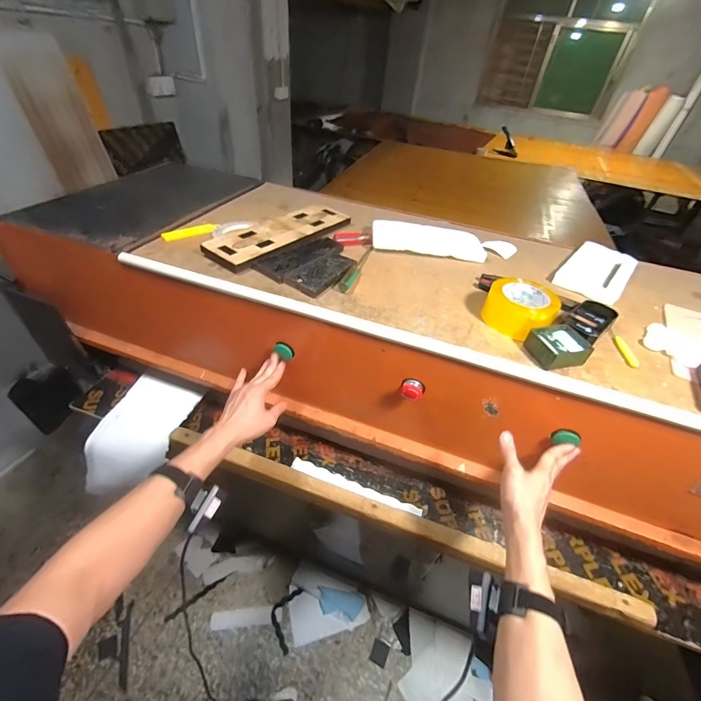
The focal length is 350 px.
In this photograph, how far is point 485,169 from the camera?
234.9 centimetres

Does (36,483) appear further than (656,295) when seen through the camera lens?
Yes

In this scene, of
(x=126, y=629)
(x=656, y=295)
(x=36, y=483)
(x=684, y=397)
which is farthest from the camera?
(x=36, y=483)

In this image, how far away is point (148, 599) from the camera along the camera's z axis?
136.1 cm

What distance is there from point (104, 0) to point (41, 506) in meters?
2.57

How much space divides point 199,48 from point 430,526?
2758mm

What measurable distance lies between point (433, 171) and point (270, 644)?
241.7 cm

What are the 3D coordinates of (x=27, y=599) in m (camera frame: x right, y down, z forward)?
(-0.292, 0.225, 0.316)

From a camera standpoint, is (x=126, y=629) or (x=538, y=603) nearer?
(x=538, y=603)

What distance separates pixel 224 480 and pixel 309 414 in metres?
1.03

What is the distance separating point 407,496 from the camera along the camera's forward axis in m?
0.77

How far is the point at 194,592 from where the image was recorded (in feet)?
4.55

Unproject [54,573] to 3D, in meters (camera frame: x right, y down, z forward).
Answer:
(-0.290, 0.218, 0.342)

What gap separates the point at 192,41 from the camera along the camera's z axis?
205.5 cm

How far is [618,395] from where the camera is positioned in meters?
0.51

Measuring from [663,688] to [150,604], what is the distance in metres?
1.83

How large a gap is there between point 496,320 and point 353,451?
1.463 feet

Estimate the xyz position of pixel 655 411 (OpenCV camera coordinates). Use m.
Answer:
(0.441, 0.089, 0.506)

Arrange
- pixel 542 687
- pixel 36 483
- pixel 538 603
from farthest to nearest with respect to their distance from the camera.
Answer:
pixel 36 483 → pixel 538 603 → pixel 542 687

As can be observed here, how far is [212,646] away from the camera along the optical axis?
1276mm

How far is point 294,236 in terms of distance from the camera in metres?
0.77

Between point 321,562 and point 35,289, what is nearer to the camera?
point 35,289

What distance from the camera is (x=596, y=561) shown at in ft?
2.32
